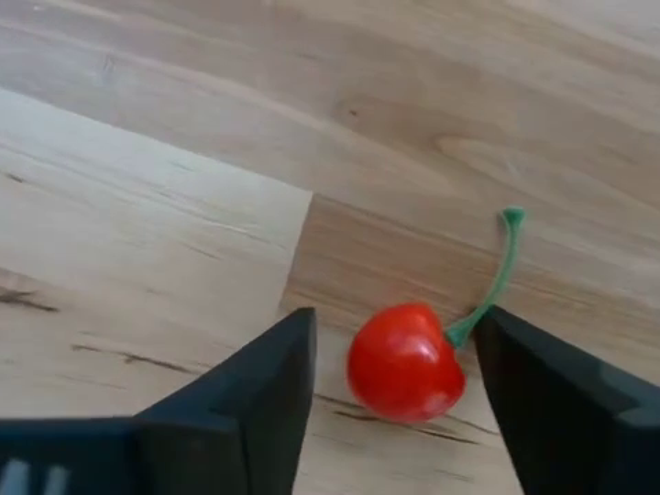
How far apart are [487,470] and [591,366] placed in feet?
0.19

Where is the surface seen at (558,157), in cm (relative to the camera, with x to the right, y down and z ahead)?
(4.8, -1.9, 9.0)

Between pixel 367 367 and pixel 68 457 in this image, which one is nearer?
pixel 68 457

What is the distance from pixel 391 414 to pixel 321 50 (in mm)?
80

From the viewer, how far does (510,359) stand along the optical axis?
8.4cm

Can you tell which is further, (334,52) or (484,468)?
(484,468)

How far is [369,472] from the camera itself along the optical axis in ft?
0.39

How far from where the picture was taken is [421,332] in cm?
9.5

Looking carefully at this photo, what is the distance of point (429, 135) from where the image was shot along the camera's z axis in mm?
93

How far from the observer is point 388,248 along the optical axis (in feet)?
0.34

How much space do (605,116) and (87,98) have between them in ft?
0.37

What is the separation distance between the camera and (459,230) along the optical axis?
0.321 ft

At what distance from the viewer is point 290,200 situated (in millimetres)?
104

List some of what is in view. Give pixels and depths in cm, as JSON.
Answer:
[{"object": "red cherry", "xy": [406, 360], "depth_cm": 9.4}]

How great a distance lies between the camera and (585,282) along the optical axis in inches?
3.78

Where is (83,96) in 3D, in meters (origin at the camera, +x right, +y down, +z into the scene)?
(-0.056, -0.034, 0.105)

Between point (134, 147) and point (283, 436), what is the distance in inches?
2.87

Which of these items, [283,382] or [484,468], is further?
[484,468]
